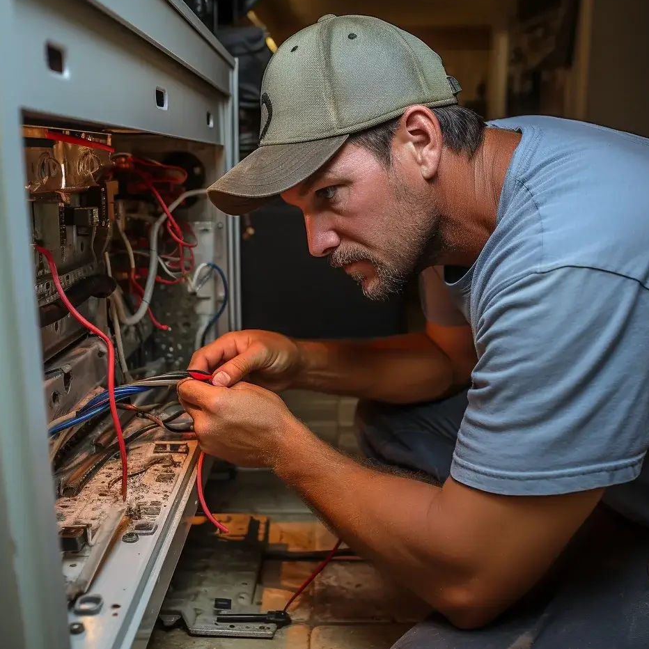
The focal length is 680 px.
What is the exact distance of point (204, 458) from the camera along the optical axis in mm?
1230

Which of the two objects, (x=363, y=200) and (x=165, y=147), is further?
(x=165, y=147)

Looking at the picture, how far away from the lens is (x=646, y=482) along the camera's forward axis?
0.92 metres

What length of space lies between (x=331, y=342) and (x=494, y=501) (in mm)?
691

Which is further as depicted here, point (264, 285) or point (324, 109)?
point (264, 285)

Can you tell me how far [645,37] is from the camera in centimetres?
236

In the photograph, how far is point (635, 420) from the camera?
76 centimetres

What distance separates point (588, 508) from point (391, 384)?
68 centimetres

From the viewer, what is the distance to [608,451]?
0.76 m

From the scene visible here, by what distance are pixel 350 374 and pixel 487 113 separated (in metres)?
1.94

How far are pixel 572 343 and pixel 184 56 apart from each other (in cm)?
70

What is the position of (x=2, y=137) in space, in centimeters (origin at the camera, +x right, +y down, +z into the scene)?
(-23, -13, 49)

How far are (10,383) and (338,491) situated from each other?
0.52 m

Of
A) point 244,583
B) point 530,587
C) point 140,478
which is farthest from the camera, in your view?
point 244,583

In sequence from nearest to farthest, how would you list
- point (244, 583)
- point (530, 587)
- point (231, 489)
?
point (530, 587)
point (244, 583)
point (231, 489)

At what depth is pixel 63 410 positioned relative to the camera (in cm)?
104

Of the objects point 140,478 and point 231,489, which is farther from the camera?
point 231,489

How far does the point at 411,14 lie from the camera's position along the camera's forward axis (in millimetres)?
2798

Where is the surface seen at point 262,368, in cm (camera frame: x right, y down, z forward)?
(-11, 8, 127)

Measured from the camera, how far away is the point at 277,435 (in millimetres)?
962

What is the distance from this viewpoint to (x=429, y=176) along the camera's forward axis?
91cm

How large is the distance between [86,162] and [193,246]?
1.58 feet

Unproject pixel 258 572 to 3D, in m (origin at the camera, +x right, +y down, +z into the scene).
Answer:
(-0.14, 0.51, 1.41)
